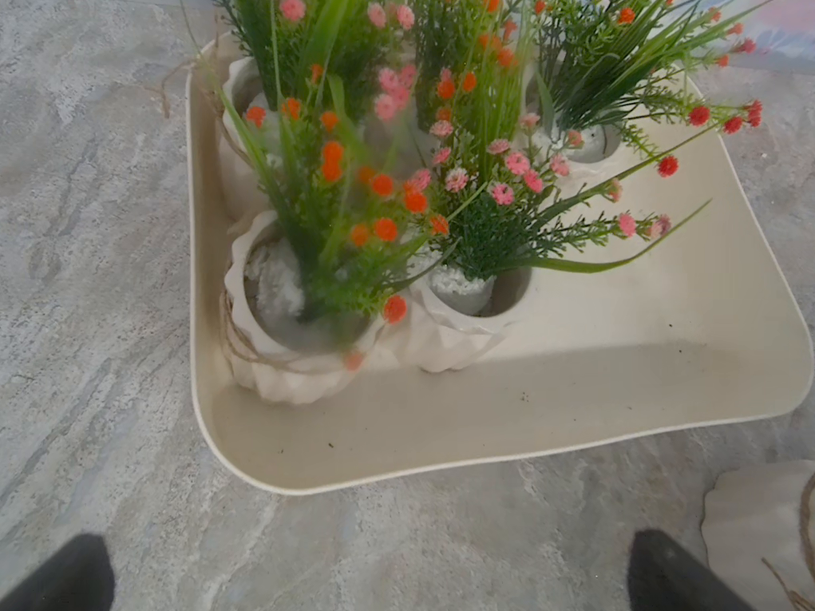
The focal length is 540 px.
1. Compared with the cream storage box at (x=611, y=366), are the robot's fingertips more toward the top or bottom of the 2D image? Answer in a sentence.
The robot's fingertips are closer to the bottom edge than the cream storage box at (x=611, y=366).
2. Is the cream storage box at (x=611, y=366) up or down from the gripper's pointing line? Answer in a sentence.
It's down.
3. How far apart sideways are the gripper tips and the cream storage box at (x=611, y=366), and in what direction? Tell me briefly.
From here, 0.168 meters right.
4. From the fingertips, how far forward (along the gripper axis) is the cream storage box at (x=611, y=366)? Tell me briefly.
Around 0.236 meters forward.
